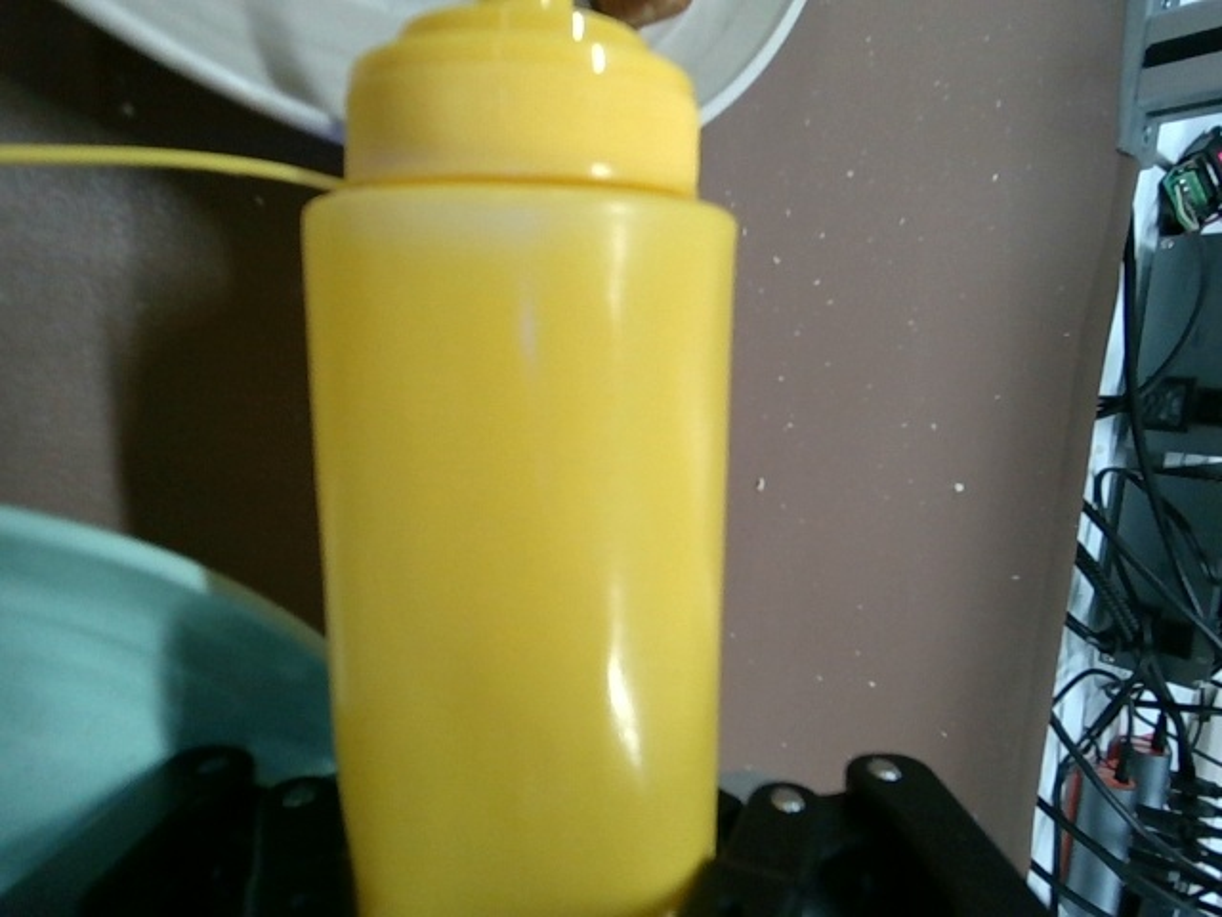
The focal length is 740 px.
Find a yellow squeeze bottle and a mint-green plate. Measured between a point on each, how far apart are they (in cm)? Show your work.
Yellow squeeze bottle: pixel (518, 480), depth ≈ 7.4 cm
Mint-green plate: pixel (113, 650), depth ≈ 10.1 cm
Difference across the image ≈ 6.4 cm
Depth difference = 10.1 - 7.4 = 2.7 cm
Distance = √(difference across the image² + depth difference²) = √(6.4² + 2.7²) = 6.9 cm
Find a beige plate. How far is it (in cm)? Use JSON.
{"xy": [747, 48], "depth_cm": 15.1}
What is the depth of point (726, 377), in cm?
9.2
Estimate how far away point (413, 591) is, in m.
0.076
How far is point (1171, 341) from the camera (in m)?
0.401
